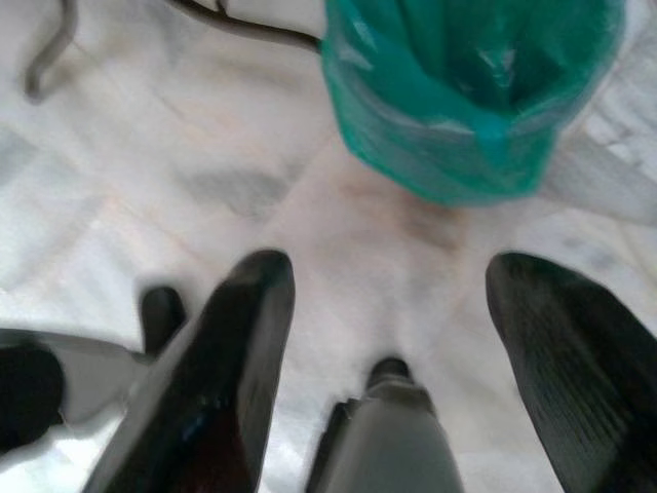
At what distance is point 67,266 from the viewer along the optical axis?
726mm

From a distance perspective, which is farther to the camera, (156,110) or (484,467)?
(156,110)

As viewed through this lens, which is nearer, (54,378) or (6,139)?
(54,378)

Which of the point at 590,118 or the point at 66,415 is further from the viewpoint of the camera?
the point at 590,118

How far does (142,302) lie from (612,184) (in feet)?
2.527

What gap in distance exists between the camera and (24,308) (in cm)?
72.4

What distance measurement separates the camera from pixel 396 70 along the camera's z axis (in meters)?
0.412

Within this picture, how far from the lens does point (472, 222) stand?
0.650 m

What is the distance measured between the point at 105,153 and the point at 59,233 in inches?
6.55

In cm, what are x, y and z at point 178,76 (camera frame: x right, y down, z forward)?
(-28.2, -30.8, 76.8)

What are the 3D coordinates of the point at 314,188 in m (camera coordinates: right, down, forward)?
(-0.024, -0.088, 0.690)

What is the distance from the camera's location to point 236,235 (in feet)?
2.271

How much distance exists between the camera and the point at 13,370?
351 mm

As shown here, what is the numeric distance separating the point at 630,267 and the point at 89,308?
0.871 m

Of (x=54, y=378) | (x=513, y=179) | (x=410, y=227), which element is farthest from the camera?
(x=410, y=227)

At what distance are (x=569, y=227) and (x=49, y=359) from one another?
0.691m

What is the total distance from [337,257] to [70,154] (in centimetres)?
54.2

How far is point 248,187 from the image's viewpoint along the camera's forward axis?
0.706 meters

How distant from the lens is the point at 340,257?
2.174 feet

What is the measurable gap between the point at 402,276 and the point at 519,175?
0.774 feet

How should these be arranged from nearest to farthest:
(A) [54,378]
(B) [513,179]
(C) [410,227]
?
(A) [54,378]
(B) [513,179]
(C) [410,227]

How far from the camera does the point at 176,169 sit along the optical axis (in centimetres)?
73.0

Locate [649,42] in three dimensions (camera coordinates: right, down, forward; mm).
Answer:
(526, -326, 678)
